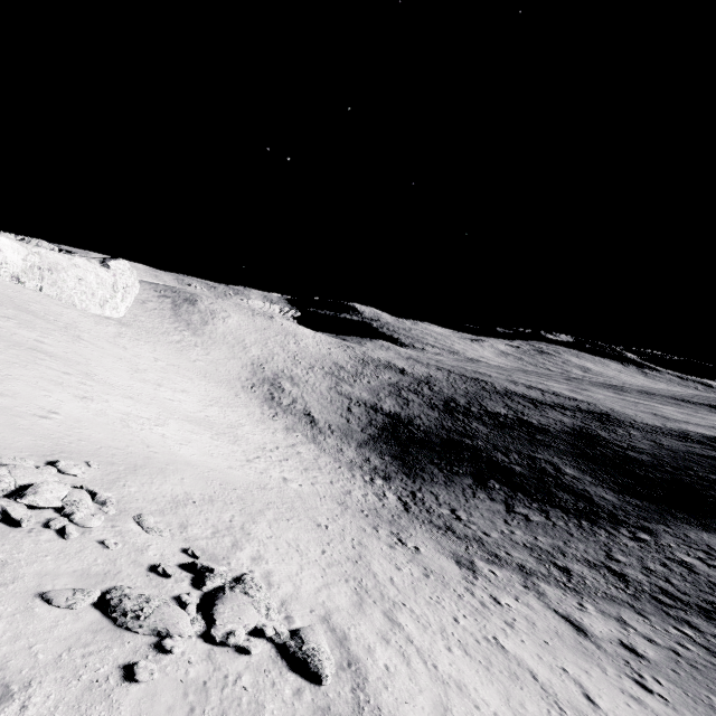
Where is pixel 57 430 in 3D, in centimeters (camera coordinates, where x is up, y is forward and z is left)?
(-322, 1595, 1339)

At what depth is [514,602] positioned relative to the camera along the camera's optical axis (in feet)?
58.2

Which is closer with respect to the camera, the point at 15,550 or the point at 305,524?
the point at 15,550

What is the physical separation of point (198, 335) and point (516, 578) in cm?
5588

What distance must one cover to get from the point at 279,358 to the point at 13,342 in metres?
47.0

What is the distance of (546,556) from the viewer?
2481 cm

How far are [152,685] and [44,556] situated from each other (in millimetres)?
4780

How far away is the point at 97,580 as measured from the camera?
920 centimetres

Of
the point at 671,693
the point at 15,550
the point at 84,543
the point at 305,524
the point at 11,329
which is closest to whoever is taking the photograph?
the point at 15,550

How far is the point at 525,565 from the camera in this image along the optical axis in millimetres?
22953

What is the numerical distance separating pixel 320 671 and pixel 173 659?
3.45 m

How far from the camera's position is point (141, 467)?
56.6 feet

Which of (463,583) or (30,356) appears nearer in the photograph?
(463,583)

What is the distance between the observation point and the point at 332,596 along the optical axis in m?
13.4

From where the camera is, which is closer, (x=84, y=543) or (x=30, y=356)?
(x=84, y=543)

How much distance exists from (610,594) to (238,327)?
220 feet

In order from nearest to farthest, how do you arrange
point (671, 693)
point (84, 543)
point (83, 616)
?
point (83, 616)
point (84, 543)
point (671, 693)

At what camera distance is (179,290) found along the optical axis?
255 ft

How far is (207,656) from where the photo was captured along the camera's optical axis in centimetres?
823

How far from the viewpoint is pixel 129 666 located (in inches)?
283

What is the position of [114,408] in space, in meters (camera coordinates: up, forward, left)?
(-3.09, 21.75, 14.78)

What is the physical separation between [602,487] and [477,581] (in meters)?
29.0

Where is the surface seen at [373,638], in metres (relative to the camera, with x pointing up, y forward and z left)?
(-9.04, 11.55, -0.49)
